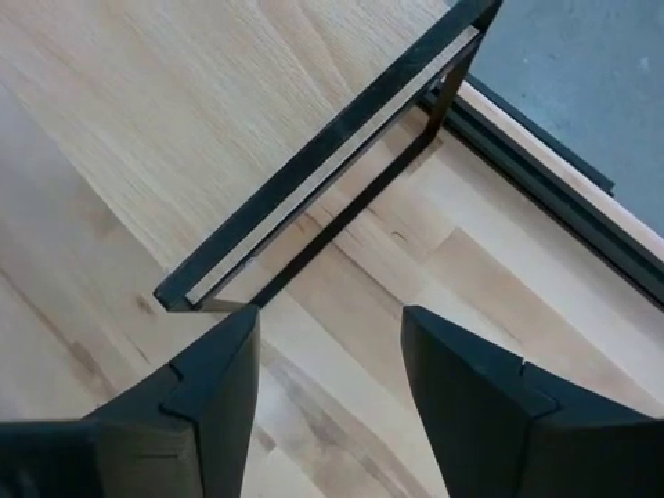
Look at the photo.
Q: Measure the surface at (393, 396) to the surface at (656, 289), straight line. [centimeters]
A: 20.6
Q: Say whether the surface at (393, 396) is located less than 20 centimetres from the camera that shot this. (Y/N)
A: N
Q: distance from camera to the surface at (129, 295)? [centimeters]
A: 36.5
